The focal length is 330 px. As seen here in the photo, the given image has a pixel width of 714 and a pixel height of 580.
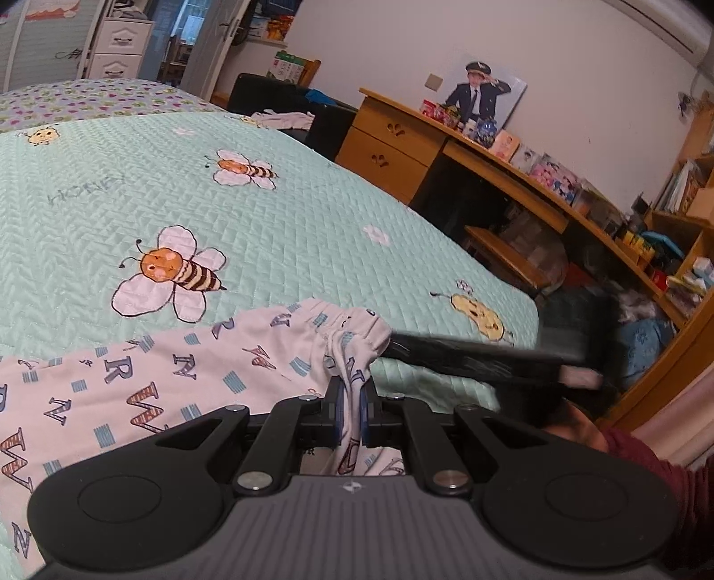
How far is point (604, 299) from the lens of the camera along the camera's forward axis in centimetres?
18.1

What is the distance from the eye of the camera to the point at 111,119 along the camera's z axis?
1.757ft

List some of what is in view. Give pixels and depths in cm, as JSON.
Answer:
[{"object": "desk", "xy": [446, 151], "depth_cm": 116.7}, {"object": "garment", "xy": [147, 383], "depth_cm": 16.6}, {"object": "bedspread", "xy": [290, 232], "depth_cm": 43.2}]

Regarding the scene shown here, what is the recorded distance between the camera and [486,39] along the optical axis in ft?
4.290

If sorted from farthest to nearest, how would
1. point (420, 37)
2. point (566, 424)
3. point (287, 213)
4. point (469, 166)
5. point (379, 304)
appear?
point (420, 37) > point (469, 166) > point (287, 213) > point (379, 304) > point (566, 424)

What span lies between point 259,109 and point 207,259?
1.689 meters

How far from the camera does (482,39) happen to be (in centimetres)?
131.8

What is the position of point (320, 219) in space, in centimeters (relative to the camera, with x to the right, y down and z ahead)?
(-4.9, -12.9, 50.3)

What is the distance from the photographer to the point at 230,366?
0.195 meters

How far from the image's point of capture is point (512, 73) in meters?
1.317

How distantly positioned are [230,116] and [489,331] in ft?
2.833

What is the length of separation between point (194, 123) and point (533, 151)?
1568 millimetres

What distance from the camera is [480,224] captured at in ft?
4.373

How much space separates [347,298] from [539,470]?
12.38 inches

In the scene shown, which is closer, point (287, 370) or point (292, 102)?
point (287, 370)

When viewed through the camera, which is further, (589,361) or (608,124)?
(608,124)

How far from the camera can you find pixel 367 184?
72.1 centimetres

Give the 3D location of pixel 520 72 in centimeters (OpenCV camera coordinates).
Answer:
(89.7, -123.3, 129.6)
